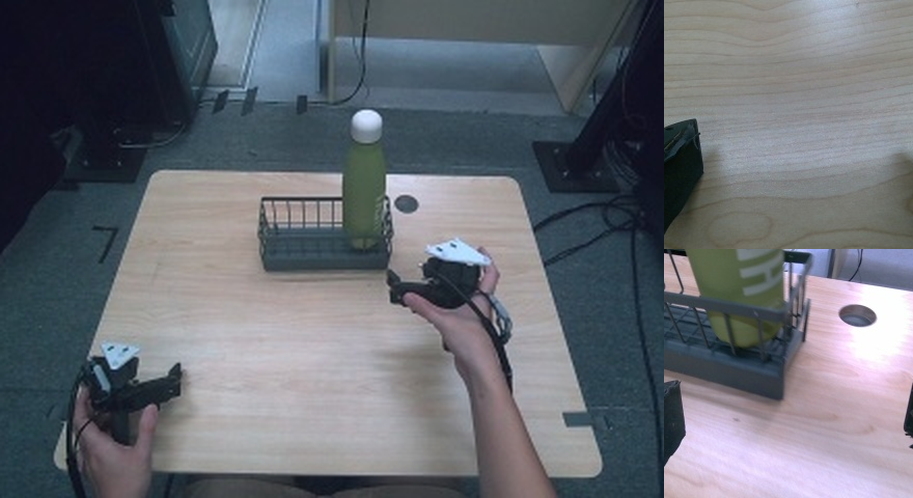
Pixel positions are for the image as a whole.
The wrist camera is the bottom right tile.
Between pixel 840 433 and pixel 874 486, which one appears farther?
pixel 840 433

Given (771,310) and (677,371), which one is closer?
(771,310)

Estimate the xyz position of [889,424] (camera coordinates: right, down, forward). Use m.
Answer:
(0.091, 0.047, 0.210)

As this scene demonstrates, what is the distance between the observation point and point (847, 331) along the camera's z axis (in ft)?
0.961

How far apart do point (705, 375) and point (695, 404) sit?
33 mm

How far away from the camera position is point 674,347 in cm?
21.7

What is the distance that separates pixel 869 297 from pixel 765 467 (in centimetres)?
28.6

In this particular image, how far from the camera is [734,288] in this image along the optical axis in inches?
6.05

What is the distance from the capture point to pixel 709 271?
5.83 inches

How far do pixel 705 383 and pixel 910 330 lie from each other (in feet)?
0.845

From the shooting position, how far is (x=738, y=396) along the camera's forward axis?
0.746 ft

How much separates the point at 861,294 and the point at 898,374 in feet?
0.521

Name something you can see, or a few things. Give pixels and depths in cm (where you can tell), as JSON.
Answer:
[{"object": "green bottle", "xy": [737, 296], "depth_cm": 15.8}, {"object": "wire basket", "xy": [685, 355]}]

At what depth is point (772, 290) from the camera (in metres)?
0.168

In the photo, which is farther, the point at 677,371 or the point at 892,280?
the point at 892,280

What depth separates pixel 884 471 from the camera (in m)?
0.184

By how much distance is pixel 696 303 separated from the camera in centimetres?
16.1

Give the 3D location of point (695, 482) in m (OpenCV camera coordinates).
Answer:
(-0.074, 0.087, 0.174)
